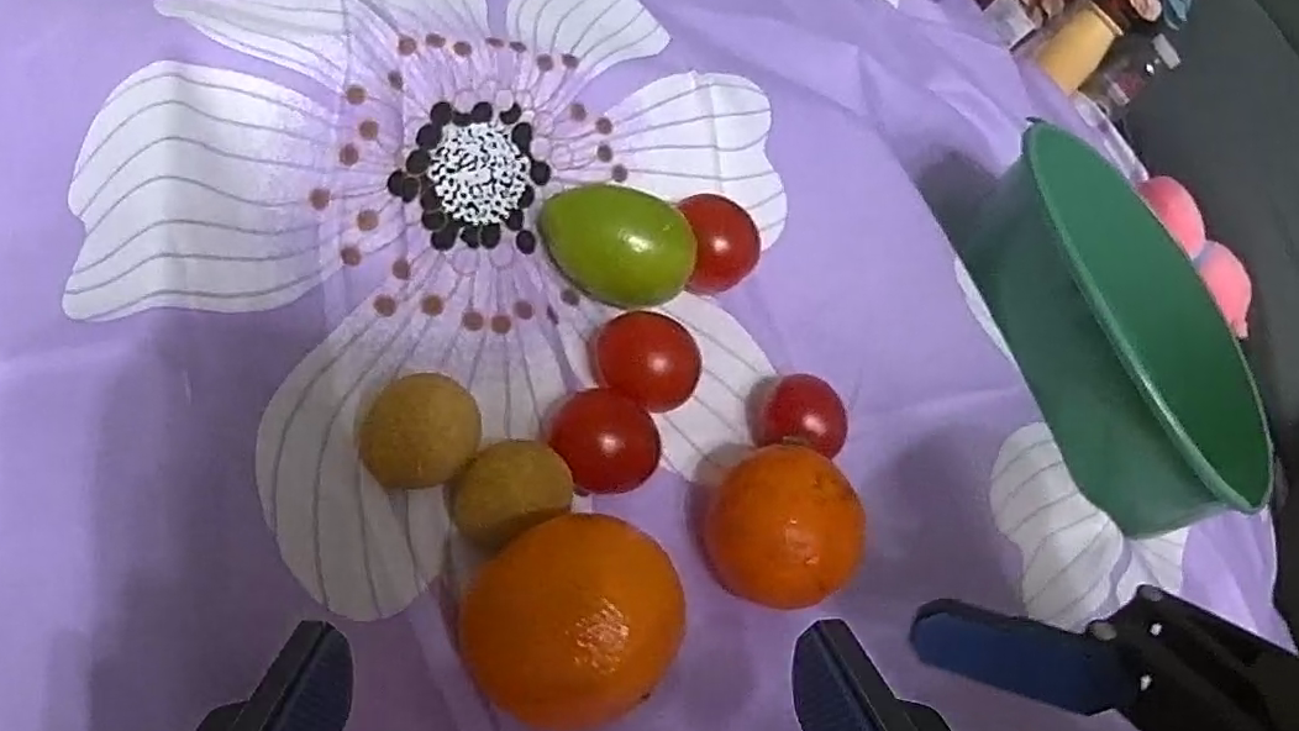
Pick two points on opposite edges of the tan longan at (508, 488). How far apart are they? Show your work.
Physical size ≈ 2.7 cm
Endpoints: (453, 519), (560, 460)
Size in pixels = √((560 - 453)² + (519 - 460)²) = 122 px
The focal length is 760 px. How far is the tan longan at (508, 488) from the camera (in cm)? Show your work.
Depth = focal length × physical size / size in pixels = 760 × 2.7 / 122 = 16.8 cm
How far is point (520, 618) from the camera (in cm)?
13.6
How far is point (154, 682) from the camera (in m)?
0.115
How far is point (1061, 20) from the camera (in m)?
0.543
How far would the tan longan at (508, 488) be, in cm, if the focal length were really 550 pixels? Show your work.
Depth = focal length × physical size / size in pixels = 550 × 2.7 / 122 = 12.2 cm
